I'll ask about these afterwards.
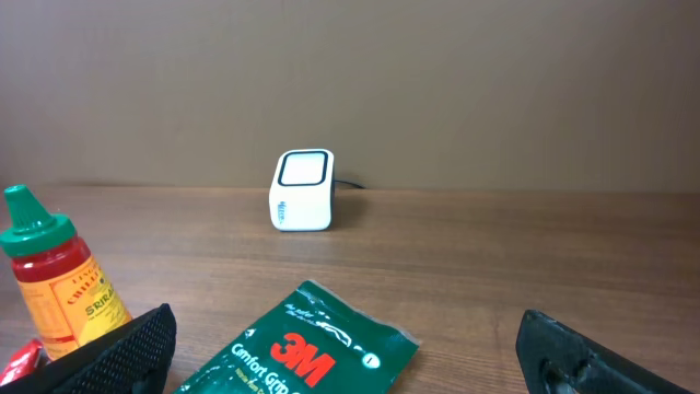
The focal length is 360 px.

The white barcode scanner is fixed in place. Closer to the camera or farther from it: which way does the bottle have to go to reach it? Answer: farther
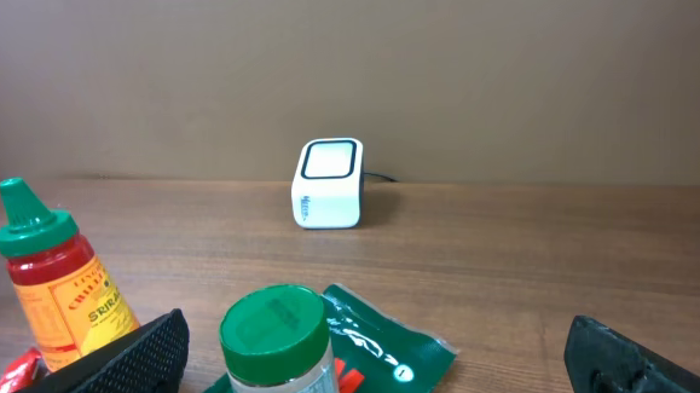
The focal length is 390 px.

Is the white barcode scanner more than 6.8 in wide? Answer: nope
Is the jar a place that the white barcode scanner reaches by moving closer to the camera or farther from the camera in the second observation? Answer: closer
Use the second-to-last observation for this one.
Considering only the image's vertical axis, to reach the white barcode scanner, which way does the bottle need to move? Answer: up
